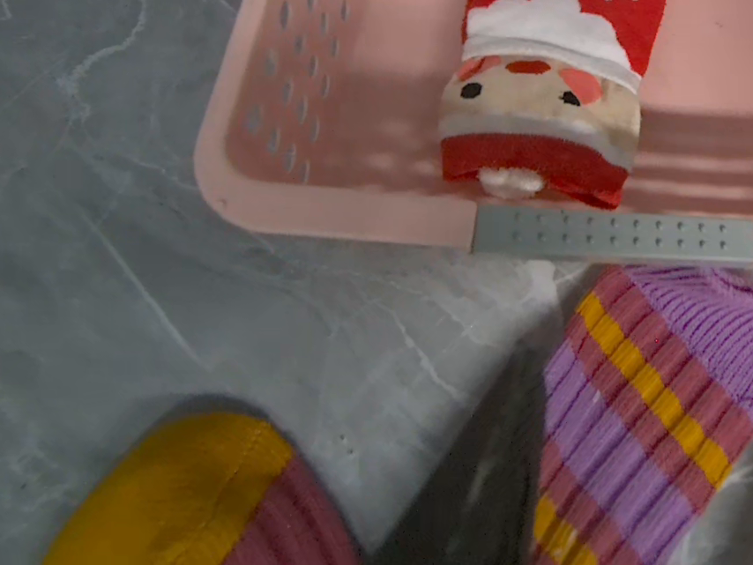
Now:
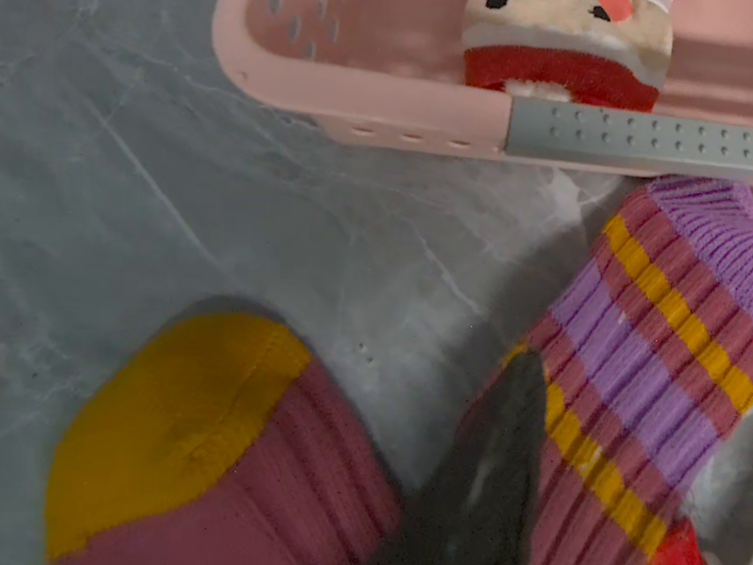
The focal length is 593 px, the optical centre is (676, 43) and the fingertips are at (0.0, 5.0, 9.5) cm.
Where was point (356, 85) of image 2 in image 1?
[329, 204]
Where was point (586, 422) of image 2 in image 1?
[562, 505]
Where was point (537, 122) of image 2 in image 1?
[501, 228]
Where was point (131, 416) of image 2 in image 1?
[117, 524]
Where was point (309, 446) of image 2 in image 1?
[290, 545]
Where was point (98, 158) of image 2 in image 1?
[88, 264]
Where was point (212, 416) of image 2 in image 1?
[195, 522]
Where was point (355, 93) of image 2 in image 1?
[328, 212]
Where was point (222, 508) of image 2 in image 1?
out of view
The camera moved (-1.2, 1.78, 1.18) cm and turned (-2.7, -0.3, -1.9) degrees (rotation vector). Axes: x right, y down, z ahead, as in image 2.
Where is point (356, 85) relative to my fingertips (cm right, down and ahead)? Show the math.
In image 1: (329, 204)
Lens distortion: small, but non-square pixels can throw off triangulation
Estimated depth ≈ 13.3 cm
Right of the camera = (x - centre x) × depth / focal length = (356 - 676) × 13.3 / 593 = -7.2 cm
Down from the camera = (y - centre y) × depth / focal length = (85 - 43) × 13.3 / 593 = 0.9 cm
From the fingertips = (right, down, depth) - fingertips = (-7.2, 0.9, 13.3) - (0.0, 5.0, 9.5) = (-7.2, -4.1, 3.8) cm
Is that point where the fingertips would close? no
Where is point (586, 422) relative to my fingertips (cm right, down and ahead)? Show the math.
In image 1: (562, 505)
Lens distortion: small, but non-square pixels can throw off triangulation
Estimated depth ≈ 18.2 cm
Right of the camera ≈ -2.7 cm
Down from the camera ≈ 10.9 cm
From the fingertips = (right, down, depth) - fingertips = (-2.7, 10.9, 18.2) - (0.0, 5.0, 9.5) = (-2.7, 5.9, 8.7) cm
Is that point where the fingertips would close? no
